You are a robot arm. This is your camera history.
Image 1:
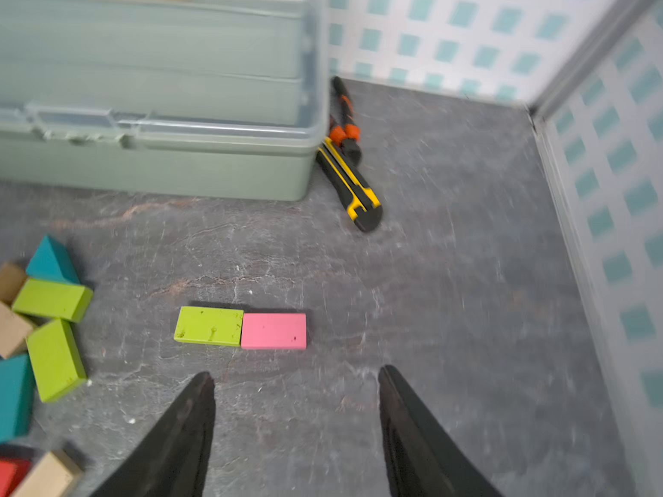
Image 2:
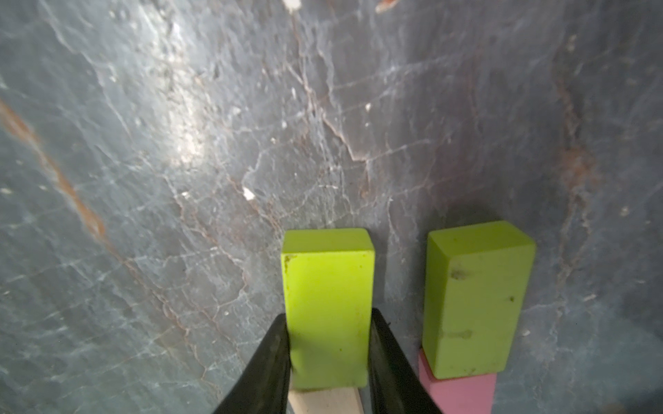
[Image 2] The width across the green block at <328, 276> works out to 3 centimeters.
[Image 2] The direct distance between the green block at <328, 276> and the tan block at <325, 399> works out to 6 centimeters.
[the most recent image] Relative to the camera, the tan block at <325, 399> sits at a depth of 10 centimeters.
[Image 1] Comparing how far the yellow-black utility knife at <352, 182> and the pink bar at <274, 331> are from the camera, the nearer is the pink bar.
